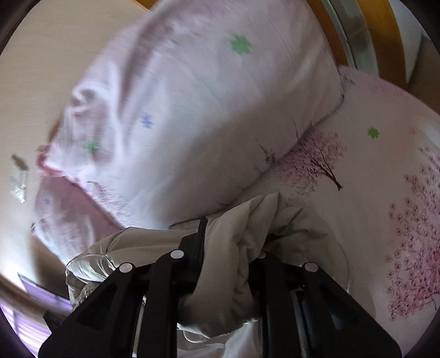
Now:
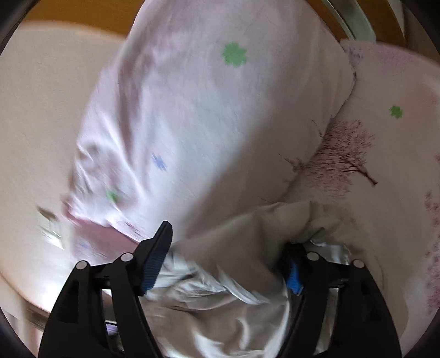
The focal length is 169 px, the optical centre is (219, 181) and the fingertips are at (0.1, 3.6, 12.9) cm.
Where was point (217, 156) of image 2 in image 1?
[201, 126]
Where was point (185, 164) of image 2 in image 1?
[171, 125]
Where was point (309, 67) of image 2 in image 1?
[301, 75]
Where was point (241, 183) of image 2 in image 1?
[215, 158]
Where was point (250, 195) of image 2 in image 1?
[221, 172]
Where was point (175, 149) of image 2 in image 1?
[165, 110]
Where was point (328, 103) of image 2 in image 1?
[310, 109]
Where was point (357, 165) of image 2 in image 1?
[326, 169]
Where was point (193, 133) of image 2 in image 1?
[186, 99]
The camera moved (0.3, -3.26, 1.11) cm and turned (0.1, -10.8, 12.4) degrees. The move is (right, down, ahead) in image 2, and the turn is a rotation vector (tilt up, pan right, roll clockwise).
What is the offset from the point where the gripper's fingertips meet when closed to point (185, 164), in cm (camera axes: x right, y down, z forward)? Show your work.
Match in image 1: (171, 125)
Lens distortion: too large to triangulate
Depth by eye ≈ 17.0 cm
Right of the camera = (x − centre x) × depth ÷ focal length = (185 − 219) × 17.0 ÷ 169 = -3.4 cm
Down from the camera = (y − centre y) × depth ÷ focal length = (164 − 181) × 17.0 ÷ 169 = -1.7 cm
Offset = (right, down, depth) − fingertips = (-3.4, -1.7, 17.0) − (0.1, 3.6, 12.9) = (-3.5, -5.3, 4.1) cm
If I closed now, would that point be between the fingertips? no
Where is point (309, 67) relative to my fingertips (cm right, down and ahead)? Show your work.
Match in image 1: (301, 75)
Lens distortion: too large to triangulate
Depth by eye ≈ 13.5 cm
Right of the camera ≈ 9.9 cm
Down from the camera ≈ -12.5 cm
Offset = (right, down, depth) − fingertips = (9.9, -12.5, 13.5) − (0.1, 3.6, 12.9) = (9.8, -16.1, 0.6) cm
If I closed now, would that point be between the fingertips? no
